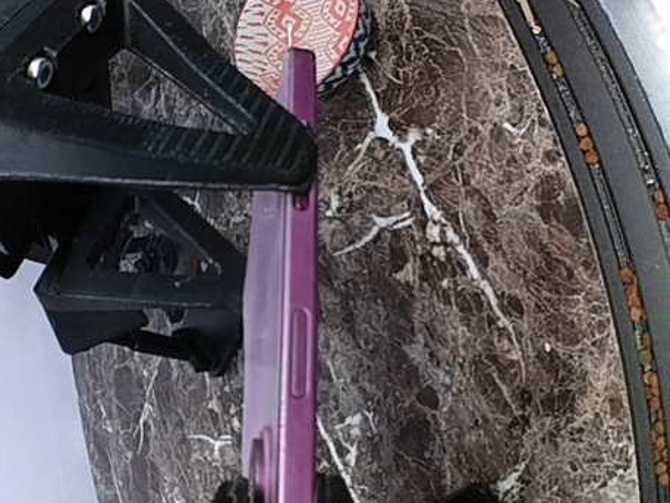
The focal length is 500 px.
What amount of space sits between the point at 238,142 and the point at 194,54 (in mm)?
27

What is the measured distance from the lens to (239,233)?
0.439 metres

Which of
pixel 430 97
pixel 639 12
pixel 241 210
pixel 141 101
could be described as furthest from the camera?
pixel 141 101

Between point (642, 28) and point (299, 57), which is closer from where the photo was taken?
point (299, 57)

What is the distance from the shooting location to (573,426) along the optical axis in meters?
0.263

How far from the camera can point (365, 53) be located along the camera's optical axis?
1.102ft

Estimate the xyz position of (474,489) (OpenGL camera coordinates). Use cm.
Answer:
(9.4, -15.3, -29.6)

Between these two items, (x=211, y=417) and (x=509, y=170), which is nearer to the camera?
(x=509, y=170)

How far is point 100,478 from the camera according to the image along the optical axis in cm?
62.4

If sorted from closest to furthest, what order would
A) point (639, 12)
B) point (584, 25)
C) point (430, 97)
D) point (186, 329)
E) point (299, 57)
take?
point (299, 57) < point (639, 12) < point (584, 25) < point (430, 97) < point (186, 329)

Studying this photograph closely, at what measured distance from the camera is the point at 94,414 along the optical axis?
629 mm

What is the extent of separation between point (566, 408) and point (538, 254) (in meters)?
0.092

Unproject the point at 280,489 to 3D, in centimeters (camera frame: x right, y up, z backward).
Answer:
(-0.9, -4.3, -8.3)

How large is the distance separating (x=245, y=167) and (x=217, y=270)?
8.0 centimetres

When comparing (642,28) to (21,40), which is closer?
(21,40)

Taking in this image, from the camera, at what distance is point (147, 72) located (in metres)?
0.549

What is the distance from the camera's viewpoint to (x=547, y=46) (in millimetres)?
277

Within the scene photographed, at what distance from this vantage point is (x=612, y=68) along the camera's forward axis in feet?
0.820

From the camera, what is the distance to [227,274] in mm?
175

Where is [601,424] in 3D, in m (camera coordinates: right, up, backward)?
(0.156, -0.099, -0.253)

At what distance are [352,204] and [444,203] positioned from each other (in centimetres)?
7.4

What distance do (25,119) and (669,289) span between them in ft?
0.949

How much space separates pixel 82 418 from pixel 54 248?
0.615 m
